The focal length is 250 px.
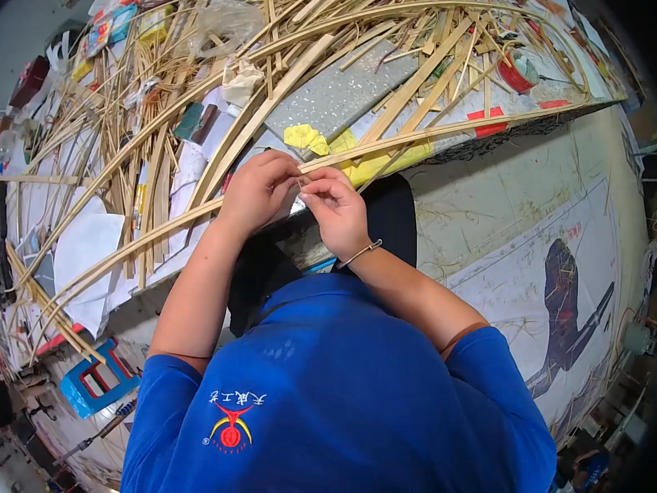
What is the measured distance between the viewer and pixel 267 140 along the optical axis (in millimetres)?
384

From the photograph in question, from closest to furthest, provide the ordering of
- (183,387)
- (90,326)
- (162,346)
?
1. (183,387)
2. (162,346)
3. (90,326)

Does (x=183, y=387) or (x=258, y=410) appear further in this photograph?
(x=183, y=387)

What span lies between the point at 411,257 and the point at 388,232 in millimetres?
85

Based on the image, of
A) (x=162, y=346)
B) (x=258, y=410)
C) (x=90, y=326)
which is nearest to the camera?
(x=258, y=410)

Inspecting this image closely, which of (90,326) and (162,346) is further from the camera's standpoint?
(90,326)

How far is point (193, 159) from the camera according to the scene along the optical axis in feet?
1.15

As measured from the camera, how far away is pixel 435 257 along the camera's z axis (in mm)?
1123

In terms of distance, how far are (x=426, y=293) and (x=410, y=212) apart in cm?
35.2

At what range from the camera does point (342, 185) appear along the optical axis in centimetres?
31.8

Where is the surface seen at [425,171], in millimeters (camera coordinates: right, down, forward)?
(463, -350, 1096)

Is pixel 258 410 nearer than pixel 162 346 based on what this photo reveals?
Yes

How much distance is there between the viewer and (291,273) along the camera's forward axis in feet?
2.05

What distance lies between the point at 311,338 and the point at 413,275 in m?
0.16

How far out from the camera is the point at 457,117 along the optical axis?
1.283 feet

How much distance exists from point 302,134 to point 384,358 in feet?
1.05

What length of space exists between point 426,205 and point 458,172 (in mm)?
259

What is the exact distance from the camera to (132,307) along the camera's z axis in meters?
1.08

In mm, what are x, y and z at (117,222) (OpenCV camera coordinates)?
(-380, -49, 342)

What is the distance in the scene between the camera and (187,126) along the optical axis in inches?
13.75

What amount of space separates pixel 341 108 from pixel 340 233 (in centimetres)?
20.6

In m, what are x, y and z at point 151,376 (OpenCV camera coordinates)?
(-0.203, 0.154, 0.214)

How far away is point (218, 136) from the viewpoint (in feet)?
1.17
